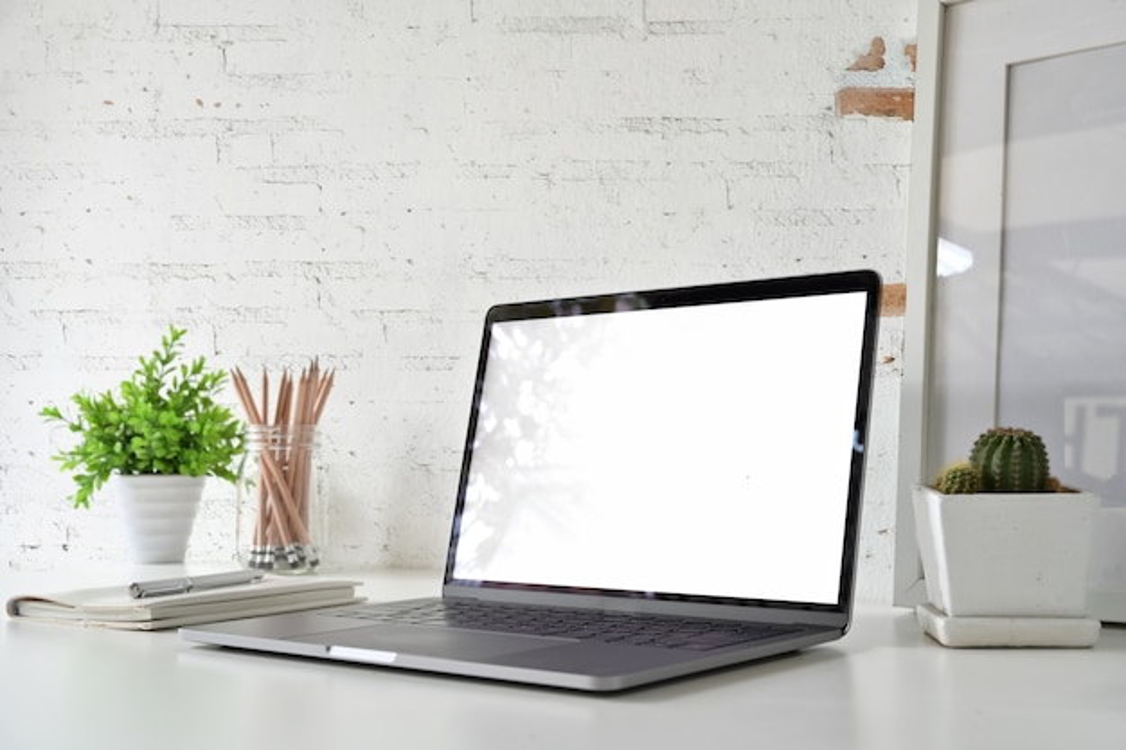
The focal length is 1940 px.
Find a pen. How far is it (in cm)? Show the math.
Position in the image: (193, 583)
Endpoints: (130, 592), (263, 574)
Size in the image = sqrt((263 - 130)^2 + (592 - 574)^2) = 134 px
Actual size ≈ 7.8 cm
Distance from the camera = focal length * actual size / size in the image = 1940 * 7.8 / 134 = 112.9 cm
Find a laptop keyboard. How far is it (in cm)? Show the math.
Position in the image: (569, 623)
Endpoints: (324, 612), (795, 630)
Size in the image = sqrt((795 - 324)^2 + (630 - 612)^2) = 471 px
Actual size ≈ 25.7 cm
Distance from the camera = focal length * actual size / size in the image = 1940 * 25.7 / 471 = 105.9 cm
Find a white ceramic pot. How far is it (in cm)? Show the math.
Position in the image: (1006, 553)
Endpoints: (920, 545), (1090, 558)
Size in the image = sqrt((1090 - 920)^2 + (558 - 545)^2) = 170 px
Actual size ≈ 9.4 cm
Distance from the camera = focal length * actual size / size in the image = 1940 * 9.4 / 170 = 107.3 cm
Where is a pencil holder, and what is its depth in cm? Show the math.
Position in the image: (281, 500)
Endpoints: (281, 571), (283, 427)
Size in the image = sqrt((283 - 281)^2 + (571 - 427)^2) = 144 px
Actual size ≈ 10.4 cm
Distance from the camera = focal length * actual size / size in the image = 1940 * 10.4 / 144 = 140.1 cm
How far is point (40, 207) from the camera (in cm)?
155.3
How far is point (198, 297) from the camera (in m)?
1.512
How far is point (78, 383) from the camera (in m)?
1.533
